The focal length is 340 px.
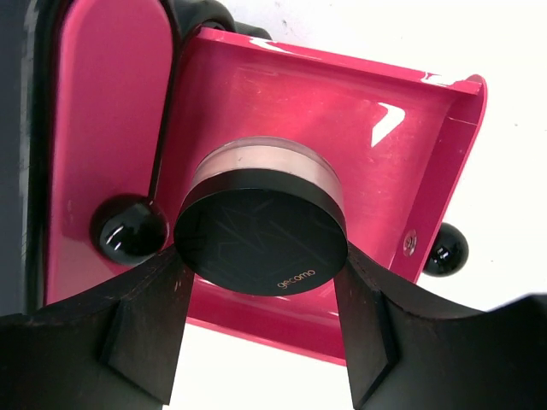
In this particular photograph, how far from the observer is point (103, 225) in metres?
0.126

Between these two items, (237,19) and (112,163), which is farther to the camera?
(237,19)

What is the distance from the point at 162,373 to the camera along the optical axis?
0.354 feet

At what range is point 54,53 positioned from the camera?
0.094 meters

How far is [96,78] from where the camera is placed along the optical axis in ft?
0.348

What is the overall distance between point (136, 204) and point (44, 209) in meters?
0.032

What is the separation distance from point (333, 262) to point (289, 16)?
197mm

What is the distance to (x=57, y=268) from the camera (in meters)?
0.120

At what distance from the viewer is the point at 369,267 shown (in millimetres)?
104

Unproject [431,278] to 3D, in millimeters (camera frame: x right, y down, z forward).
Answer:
(117, 52, 251)

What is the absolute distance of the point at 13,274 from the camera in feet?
0.389

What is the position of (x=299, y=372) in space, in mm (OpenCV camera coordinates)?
(22, 154, 314)

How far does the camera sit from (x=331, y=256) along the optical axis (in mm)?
120

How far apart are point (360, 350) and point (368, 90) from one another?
141mm

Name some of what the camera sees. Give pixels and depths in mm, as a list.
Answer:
- pink drawer (282, 102): 198 mm

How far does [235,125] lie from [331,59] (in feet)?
0.260

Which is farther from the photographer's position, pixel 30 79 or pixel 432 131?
pixel 432 131
